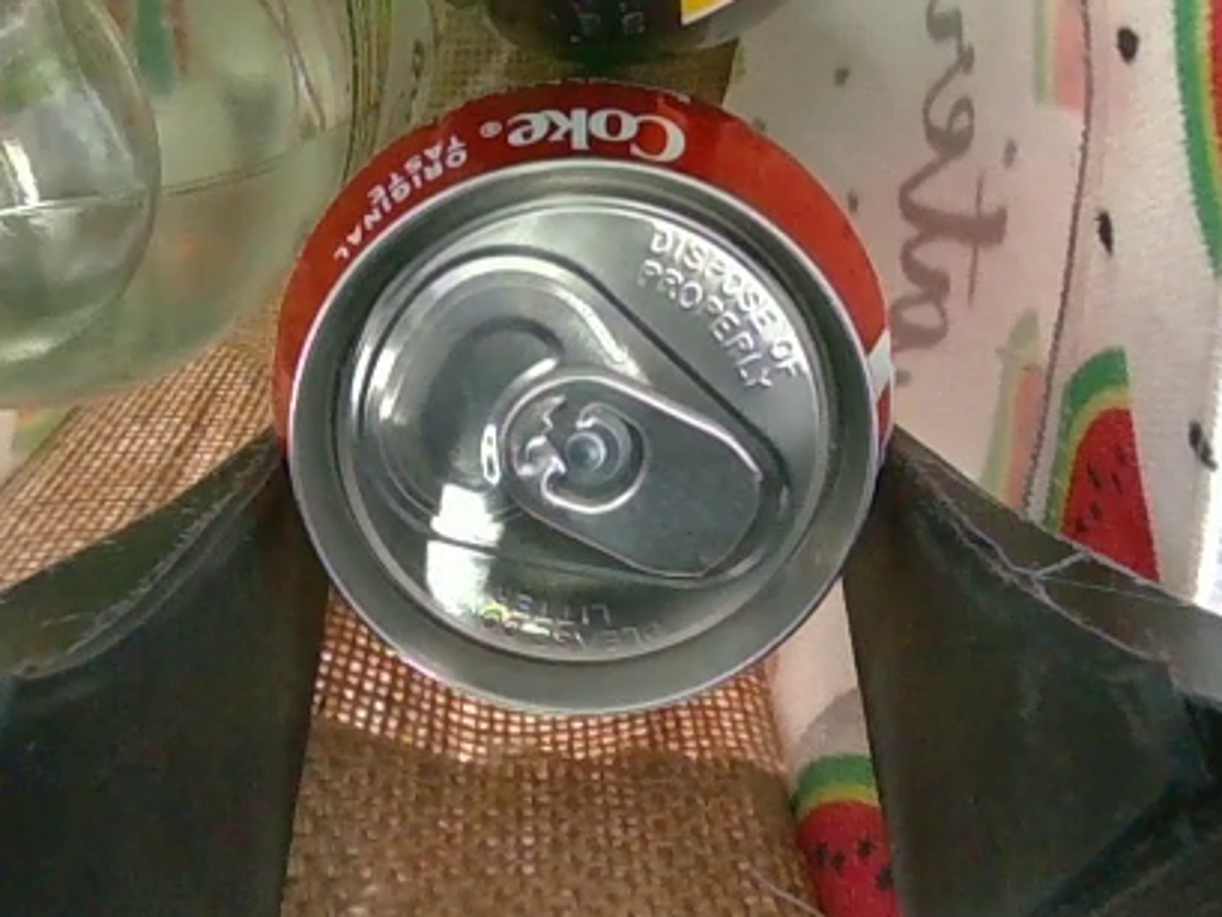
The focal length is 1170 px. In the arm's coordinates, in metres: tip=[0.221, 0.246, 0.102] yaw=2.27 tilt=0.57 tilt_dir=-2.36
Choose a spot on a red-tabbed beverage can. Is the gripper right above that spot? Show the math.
Red-tabbed beverage can: at (581, 383)
Going straight down, the gripper lands at: (588, 451)
Gap right in the image ≈ 0.001 m
Gap up in the image ≈ 0.021 m
Image right, in the arm's axes = (cos(yaw), sin(yaw)) = (cos(2.27), sin(2.27)) = (-0.644, 0.765)
Image up, in the arm's axes = (-sin(yaw), cos(yaw)) = (-0.765, -0.644)
Move = gap right · image right + gap up · image up = 0.001 · (-0.644, 0.765) + 0.021 · (-0.765, -0.644) = (-0.017, -0.013) m
Goal = tip + move = (0.221, 0.246) + (-0.017, -0.013) = (0.204, 0.233) m
Length of the move = √((-0.017)² + (-0.013)²) = 0.021 m
Lined up (within 0.02 m)? 0.021 ≥ 0.02, so no
